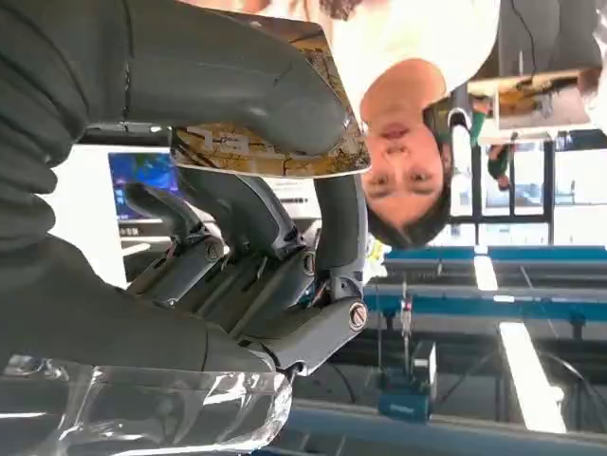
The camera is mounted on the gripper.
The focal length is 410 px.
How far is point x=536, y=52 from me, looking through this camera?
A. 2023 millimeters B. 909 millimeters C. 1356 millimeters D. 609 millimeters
A. 2023 millimeters
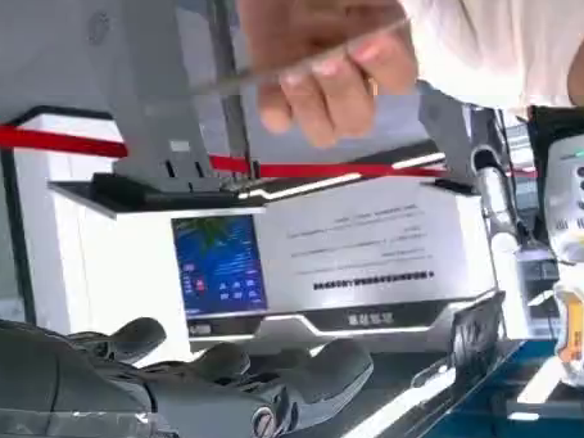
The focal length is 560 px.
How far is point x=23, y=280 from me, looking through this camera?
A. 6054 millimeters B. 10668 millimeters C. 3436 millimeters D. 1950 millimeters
C. 3436 millimeters
